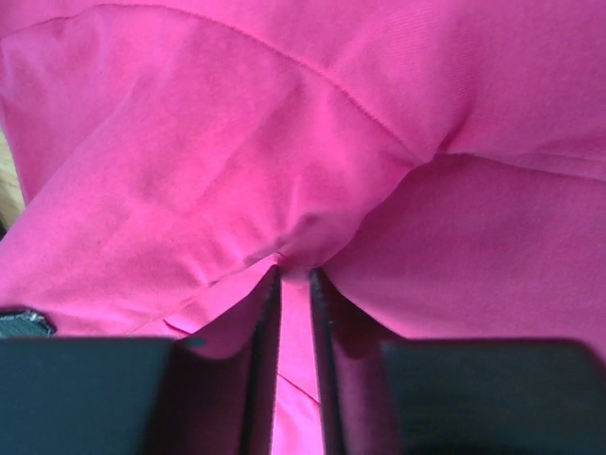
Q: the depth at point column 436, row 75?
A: I'd say 84 millimetres.
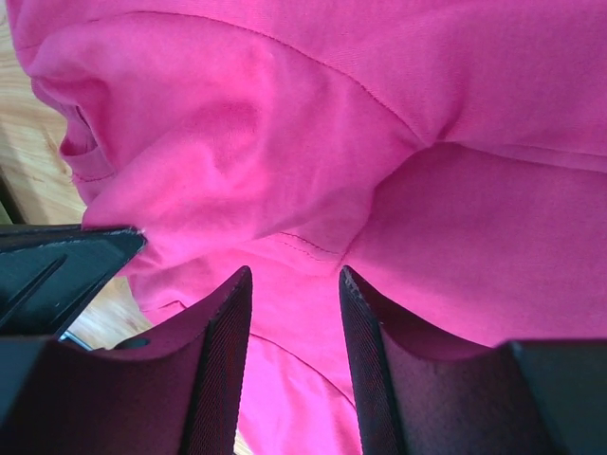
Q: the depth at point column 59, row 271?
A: I'd say 176 millimetres.
